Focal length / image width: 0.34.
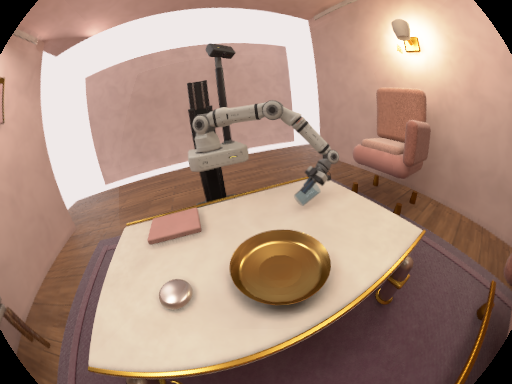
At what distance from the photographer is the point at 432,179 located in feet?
4.471

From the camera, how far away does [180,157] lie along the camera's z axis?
4.073 m

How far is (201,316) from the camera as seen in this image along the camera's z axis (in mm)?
375

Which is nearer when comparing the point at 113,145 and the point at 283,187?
the point at 283,187

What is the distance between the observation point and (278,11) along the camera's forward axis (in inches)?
75.83

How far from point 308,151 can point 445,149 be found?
286.2cm

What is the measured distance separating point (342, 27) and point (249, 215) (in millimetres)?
3251

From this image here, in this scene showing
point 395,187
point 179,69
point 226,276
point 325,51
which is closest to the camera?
point 226,276

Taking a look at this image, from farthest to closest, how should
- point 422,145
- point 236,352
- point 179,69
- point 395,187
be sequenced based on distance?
point 179,69 → point 395,187 → point 422,145 → point 236,352

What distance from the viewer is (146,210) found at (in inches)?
76.47

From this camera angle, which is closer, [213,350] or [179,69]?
[213,350]

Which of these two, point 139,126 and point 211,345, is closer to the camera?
point 211,345

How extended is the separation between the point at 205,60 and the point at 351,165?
4.068 m

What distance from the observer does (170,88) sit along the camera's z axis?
131.07 inches

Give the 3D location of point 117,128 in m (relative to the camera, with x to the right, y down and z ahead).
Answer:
(-3.392, -1.555, 3.145)

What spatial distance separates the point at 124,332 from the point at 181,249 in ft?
1.316

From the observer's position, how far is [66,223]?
1376 millimetres

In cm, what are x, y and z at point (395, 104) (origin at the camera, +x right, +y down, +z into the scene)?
(146.9, -92.2, 126.4)

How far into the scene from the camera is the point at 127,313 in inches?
13.65

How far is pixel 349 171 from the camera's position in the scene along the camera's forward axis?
2.436 meters

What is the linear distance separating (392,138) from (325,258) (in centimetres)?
181.2

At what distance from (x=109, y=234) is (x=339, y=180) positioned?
2965 millimetres

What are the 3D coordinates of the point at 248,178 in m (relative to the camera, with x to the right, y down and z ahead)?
(-0.110, -0.197, 2.553)
